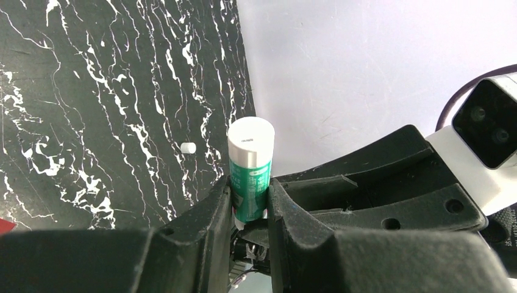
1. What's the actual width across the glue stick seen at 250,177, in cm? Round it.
roughly 2 centimeters
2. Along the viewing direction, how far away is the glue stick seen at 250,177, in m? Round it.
It's about 0.12 meters away.
